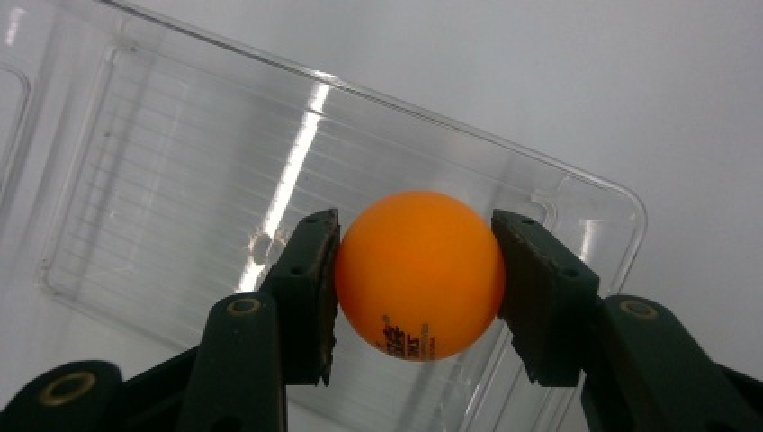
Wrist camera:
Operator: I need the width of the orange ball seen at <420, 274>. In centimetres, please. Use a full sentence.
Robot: To fit around the orange ball seen at <420, 274>, the fingers should spread 3.5 centimetres.
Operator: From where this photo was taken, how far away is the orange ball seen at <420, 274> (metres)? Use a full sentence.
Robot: Seen from the camera, the orange ball seen at <420, 274> lies at a depth of 0.071 metres.
